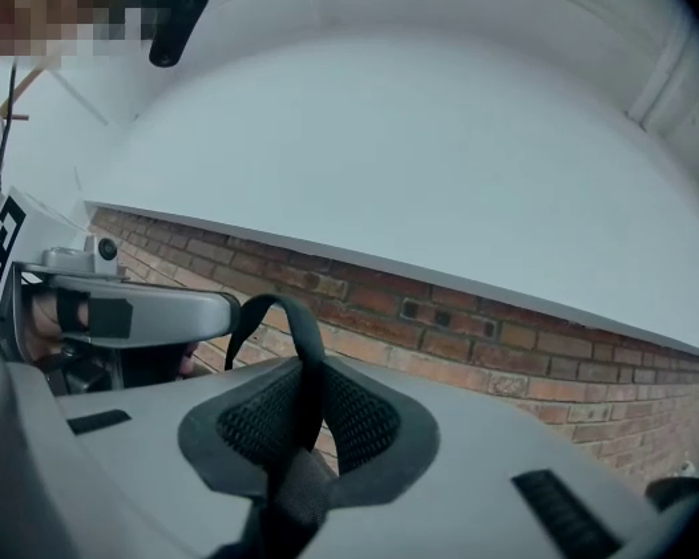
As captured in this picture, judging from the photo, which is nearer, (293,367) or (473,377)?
(293,367)

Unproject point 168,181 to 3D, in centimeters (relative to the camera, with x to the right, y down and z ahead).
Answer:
(-63.7, -34.8, 48.9)

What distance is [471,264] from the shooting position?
334 mm

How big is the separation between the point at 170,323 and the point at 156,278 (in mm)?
793

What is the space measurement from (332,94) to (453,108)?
376 millimetres

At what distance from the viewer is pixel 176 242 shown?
1.905 ft

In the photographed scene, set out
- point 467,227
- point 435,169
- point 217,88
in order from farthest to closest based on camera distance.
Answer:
1. point 217,88
2. point 435,169
3. point 467,227

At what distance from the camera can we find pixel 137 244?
2.010 feet

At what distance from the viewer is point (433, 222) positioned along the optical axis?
0.360 metres

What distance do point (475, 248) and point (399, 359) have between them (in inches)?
10.66

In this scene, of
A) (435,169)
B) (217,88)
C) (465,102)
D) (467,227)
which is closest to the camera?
(467,227)

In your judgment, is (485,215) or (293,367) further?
(485,215)

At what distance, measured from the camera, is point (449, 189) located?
0.376m

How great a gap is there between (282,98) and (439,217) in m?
0.672

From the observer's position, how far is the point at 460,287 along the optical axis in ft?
1.286

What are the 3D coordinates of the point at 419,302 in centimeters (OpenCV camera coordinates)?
(16.1, 5.3, 46.1)

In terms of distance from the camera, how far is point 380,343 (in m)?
0.446

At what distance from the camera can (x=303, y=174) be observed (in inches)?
16.37

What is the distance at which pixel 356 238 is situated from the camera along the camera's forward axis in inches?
14.34

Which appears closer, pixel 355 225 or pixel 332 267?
pixel 355 225

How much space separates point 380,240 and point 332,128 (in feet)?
1.171

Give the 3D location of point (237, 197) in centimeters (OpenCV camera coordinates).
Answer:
(-27.3, -20.3, 42.1)

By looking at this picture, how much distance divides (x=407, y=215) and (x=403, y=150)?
180mm
